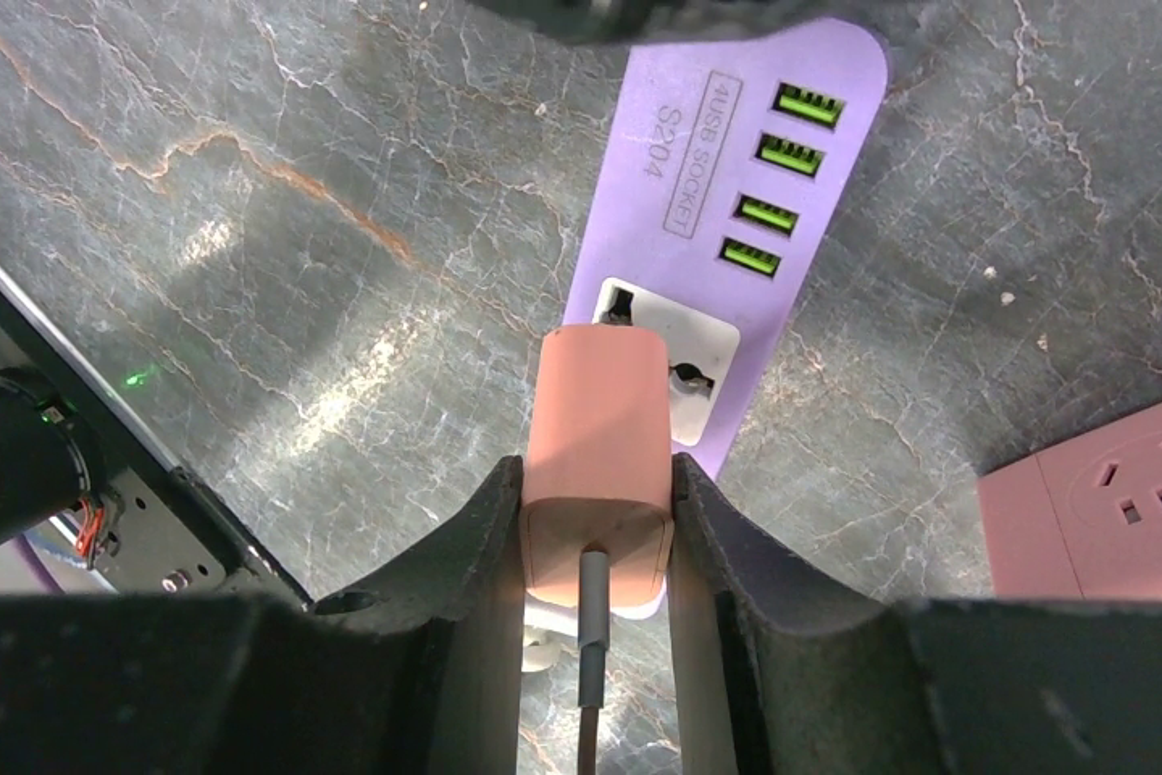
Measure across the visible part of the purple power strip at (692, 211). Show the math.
Physical span ≈ 4.7 cm
Opposite edges: (601, 173), (810, 262)
Span in the image = sqrt((810 - 601)^2 + (262 - 173)^2) = 227 px
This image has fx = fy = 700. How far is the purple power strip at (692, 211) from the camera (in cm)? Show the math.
Distance from the camera = focal length * physical span / span in the image = 700 * 4.7 / 227 = 14.5 cm
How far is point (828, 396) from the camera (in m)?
0.184
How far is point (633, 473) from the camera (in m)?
0.121
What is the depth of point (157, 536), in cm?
31.4
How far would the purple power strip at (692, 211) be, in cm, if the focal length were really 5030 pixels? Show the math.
Distance from the camera = focal length * physical span / span in the image = 5030 * 4.7 / 227 = 104.1 cm
